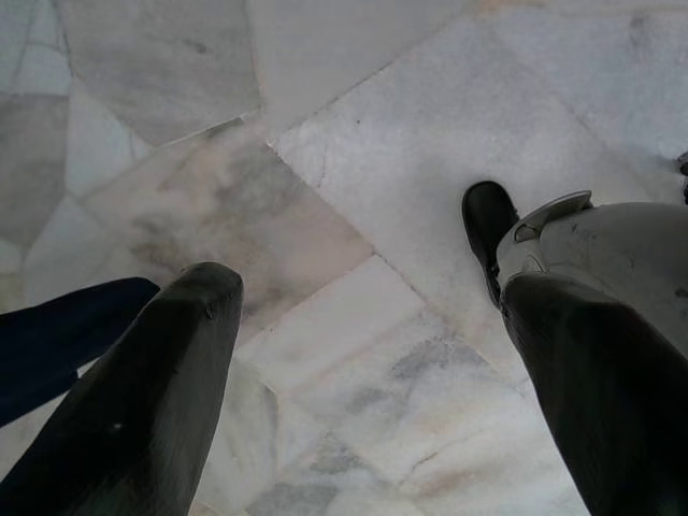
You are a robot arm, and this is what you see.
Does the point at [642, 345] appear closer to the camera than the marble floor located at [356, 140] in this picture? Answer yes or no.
Yes
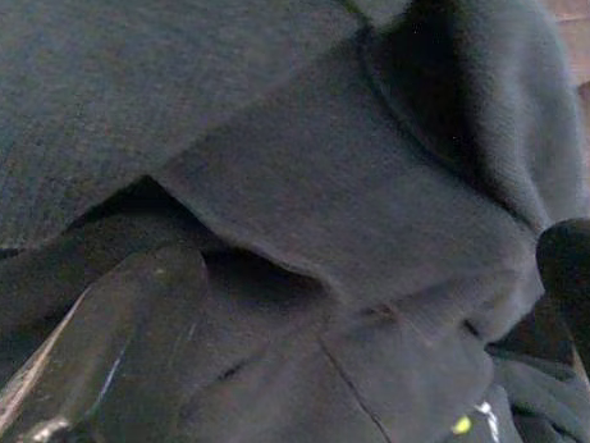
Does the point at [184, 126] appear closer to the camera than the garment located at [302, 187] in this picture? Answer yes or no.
Yes
